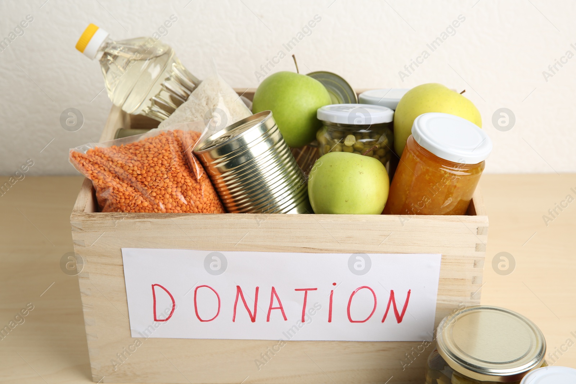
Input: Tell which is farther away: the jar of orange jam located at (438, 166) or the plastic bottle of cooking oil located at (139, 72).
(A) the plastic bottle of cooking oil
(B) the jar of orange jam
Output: A
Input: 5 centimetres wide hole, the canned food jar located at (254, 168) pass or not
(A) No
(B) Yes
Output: A
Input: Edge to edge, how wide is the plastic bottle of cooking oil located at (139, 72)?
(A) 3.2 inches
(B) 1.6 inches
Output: A
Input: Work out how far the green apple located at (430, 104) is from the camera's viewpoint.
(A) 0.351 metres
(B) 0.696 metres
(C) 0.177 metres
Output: B
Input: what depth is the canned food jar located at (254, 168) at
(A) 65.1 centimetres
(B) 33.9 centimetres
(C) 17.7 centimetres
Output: A
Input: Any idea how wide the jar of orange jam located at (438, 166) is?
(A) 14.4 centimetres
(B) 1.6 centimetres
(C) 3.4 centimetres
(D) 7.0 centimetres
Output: D
